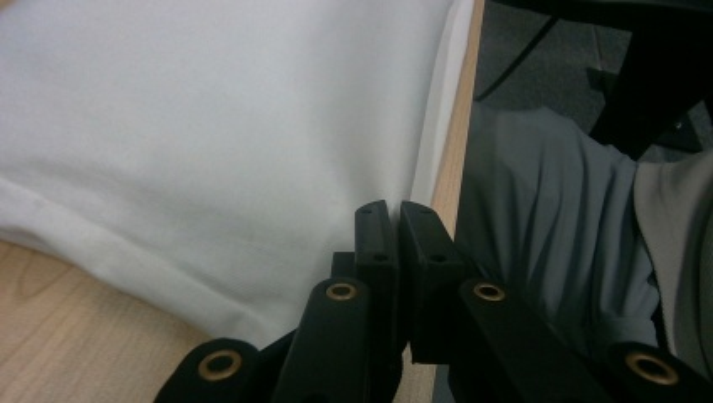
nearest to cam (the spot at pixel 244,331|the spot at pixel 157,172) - the spot at pixel 244,331
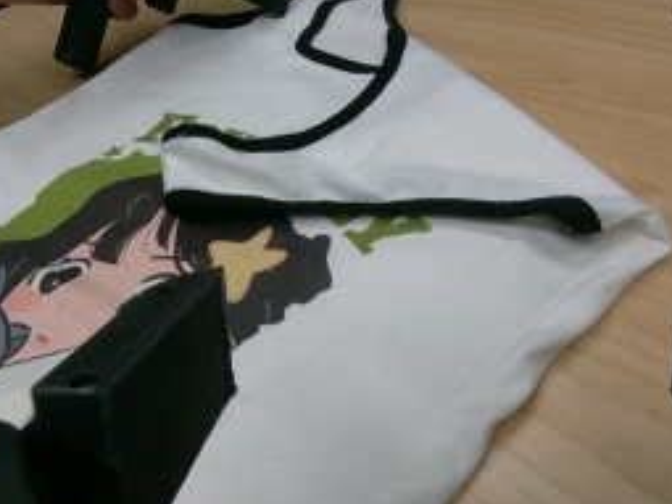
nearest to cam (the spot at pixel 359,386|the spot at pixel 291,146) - the spot at pixel 359,386
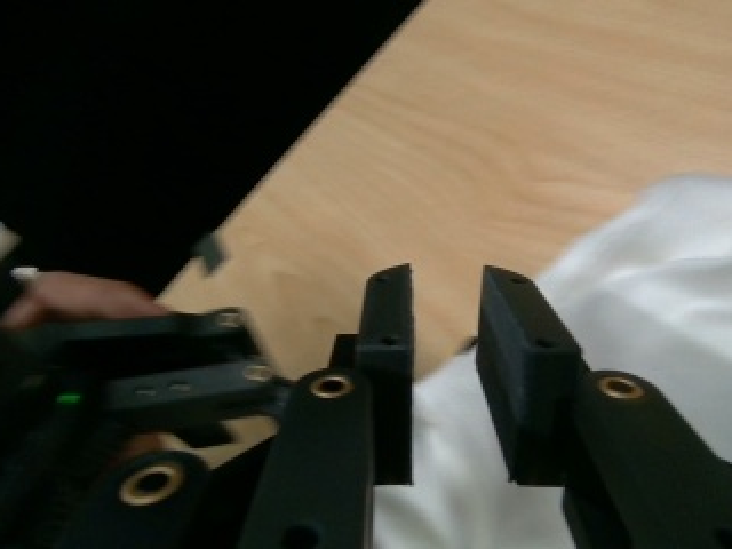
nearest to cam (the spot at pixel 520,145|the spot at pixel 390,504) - the spot at pixel 390,504
